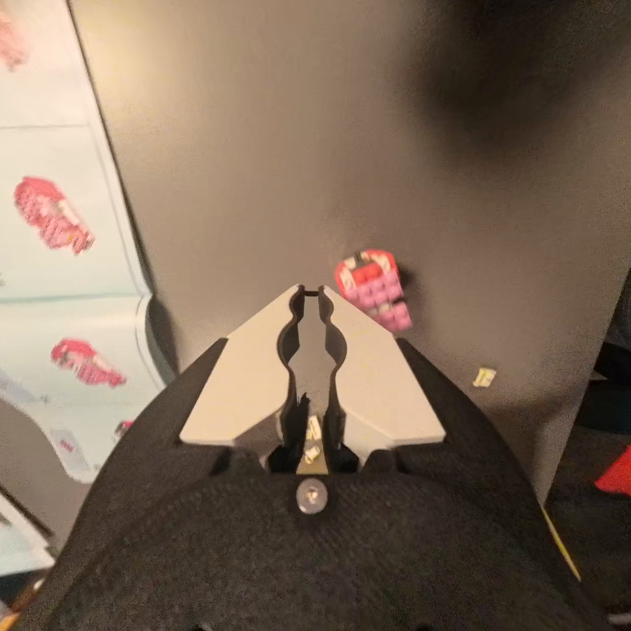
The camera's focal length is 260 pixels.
deeper of pixel <629, 594> and pixel <497, 450>:
pixel <629, 594>
real distance the pink brick model at pixel <375, 297> to pixel <79, 96>:
199 mm
more distant of pixel <79, 96> / pixel <558, 520>:
pixel <558, 520>
Euclidean pixel <337, 211>–pixel <92, 472>:
333 mm
camera-nearest of pixel <337, 211> and pixel <92, 472>:
pixel <337, 211>
the pink brick model at pixel <375, 297> depth value:
159 mm
pixel <536, 70> distance from viewpoint:
149 mm
